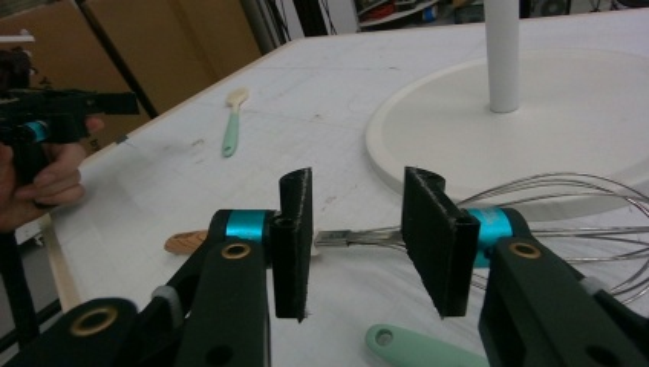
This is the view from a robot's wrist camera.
1. Distance from camera to the point at (271, 227): does it exceed 10 centimeters? Return a boolean.
False
2. Would the point at (516, 64) be farther from the viewpoint than the small green-handled spatula at (417, 346)? Return a boolean.
True
3. Is the point at (156, 54) in excess of 70 centimeters from the lens? Return a boolean.
True
4. What distance separates the point at (42, 139) from the camera? Answer in a sentence.
From the viewpoint of this photo, the point at (42, 139) is 26.6 centimeters away.
5. In this picture, how far from the camera is the point at (515, 25)? Answer in a sentence.
In camera coordinates, the point at (515, 25) has a depth of 20.3 centimeters.
6. Now determine: the point at (178, 92) or the point at (352, 219), which is farther from the camera? Answer in a sentence.
When the point at (178, 92) and the point at (352, 219) are compared by camera distance, the farther is the point at (178, 92).
